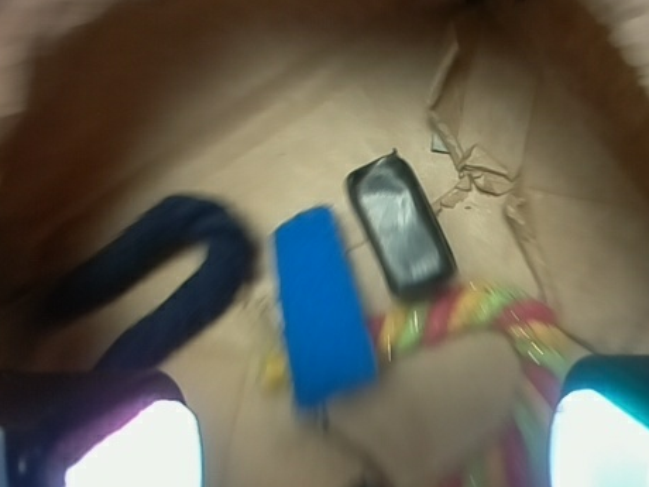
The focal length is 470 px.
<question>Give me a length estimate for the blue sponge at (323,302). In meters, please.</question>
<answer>0.067m.</answer>
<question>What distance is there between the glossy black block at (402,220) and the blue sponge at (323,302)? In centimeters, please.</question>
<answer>Roughly 3.9cm in a straight line.</answer>
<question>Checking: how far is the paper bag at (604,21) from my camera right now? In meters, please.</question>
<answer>Depth: 0.096m.</answer>
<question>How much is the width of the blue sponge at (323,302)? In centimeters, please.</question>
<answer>The blue sponge at (323,302): about 2.8cm.</answer>
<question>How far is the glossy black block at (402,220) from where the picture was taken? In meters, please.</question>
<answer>Looks like 0.156m.</answer>
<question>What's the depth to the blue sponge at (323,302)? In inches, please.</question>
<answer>The depth is 6.3in.</answer>
